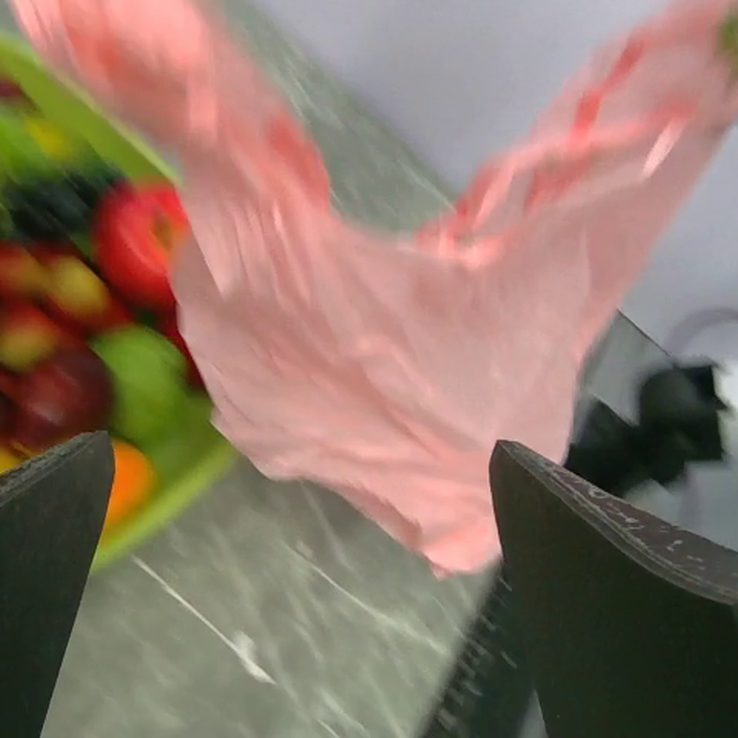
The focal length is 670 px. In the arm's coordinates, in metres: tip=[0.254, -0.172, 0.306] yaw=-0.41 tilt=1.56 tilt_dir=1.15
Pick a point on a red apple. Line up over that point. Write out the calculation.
Red apple: pixel (139, 223)
Spot straight below the gripper: (92, 706)
Offset right in the image ≈ -0.045 m (measured in the arm's xy plane; from this camera angle, the point appears right of the landing spot)
Offset up in the image ≈ 0.230 m
Image right, in the arm's axes = (cos(yaw), sin(yaw)) = (cos(-0.41), sin(-0.41)) = (0.917, -0.399)
Image up, in the arm's axes = (-sin(yaw), cos(yaw)) = (0.399, 0.917)
Move = offset right · image right + offset up · image up = -0.045 · (0.917, -0.399) + 0.230 · (0.399, 0.917) = (0.051, 0.229) m
Goal = tip + move = (0.254, -0.172) + (0.051, 0.229) = (0.305, 0.057) m
Distance to move = √(0.051² + 0.229²) = 0.235 m
Lined up before the move (within 0.02 m)? 0.235 ≥ 0.02, so no
